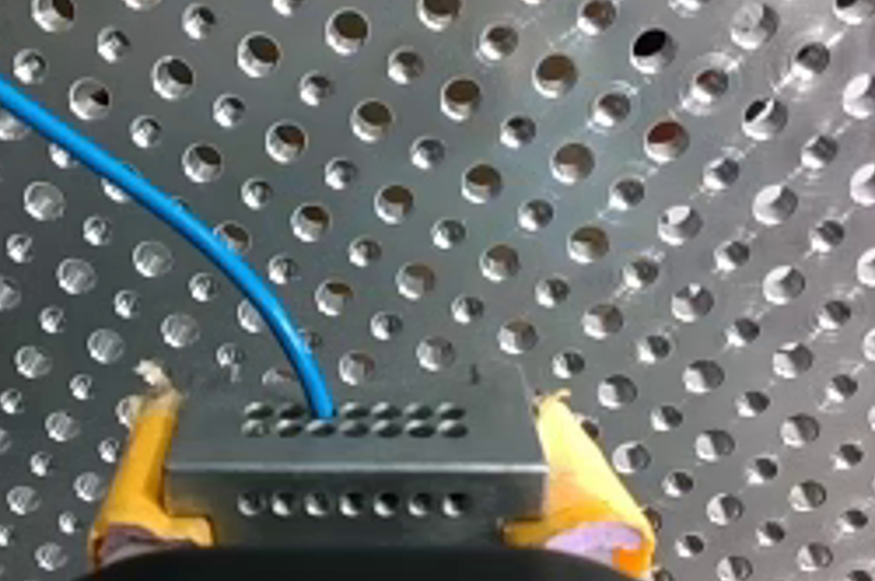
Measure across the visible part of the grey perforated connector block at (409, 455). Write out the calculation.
Actual size ≈ 3.8 cm
Edge pixels: (173, 455), (540, 455)
Size in pixels = 540 - 173 = 367 px
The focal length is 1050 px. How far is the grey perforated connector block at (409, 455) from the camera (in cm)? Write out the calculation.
Depth = focal length × actual size / size in pixels = 1050 × 3.8 / 367 = 10.9 cm
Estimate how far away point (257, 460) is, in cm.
10.8
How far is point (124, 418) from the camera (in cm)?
27.6
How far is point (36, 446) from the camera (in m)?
0.28
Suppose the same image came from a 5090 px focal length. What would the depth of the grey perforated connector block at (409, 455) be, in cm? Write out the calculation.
Depth = focal length × actual size / size in pixels = 5090 × 3.8 / 367 = 52.7 cm
